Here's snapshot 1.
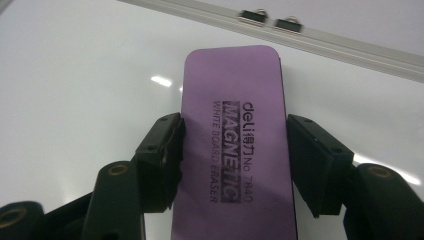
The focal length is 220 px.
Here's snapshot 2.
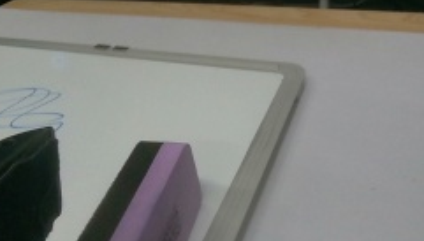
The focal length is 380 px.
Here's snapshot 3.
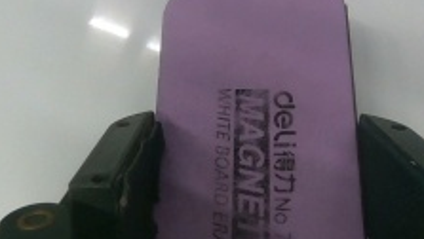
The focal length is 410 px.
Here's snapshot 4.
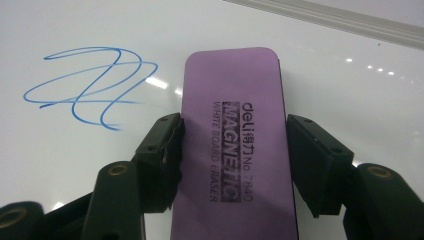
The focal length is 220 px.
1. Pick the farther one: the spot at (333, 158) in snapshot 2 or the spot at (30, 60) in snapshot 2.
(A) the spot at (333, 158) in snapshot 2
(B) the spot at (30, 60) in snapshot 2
B
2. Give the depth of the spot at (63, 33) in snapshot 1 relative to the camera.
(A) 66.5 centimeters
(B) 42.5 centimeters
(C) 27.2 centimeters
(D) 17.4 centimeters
D
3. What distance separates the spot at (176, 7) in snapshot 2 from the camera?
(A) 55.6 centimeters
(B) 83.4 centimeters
A
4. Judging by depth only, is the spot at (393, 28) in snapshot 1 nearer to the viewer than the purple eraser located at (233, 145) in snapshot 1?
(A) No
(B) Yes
A
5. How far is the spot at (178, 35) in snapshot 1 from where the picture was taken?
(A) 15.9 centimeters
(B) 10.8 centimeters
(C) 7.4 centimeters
A
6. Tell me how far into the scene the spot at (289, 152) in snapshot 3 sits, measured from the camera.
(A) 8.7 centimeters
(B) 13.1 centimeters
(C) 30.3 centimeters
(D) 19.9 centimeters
A
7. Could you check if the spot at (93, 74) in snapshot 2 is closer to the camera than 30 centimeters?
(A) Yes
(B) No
B
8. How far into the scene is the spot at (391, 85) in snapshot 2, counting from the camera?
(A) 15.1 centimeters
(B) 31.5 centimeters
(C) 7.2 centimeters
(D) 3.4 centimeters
B
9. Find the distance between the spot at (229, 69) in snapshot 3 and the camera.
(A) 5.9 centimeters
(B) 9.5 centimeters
B
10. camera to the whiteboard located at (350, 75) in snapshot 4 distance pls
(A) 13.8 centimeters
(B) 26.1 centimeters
A
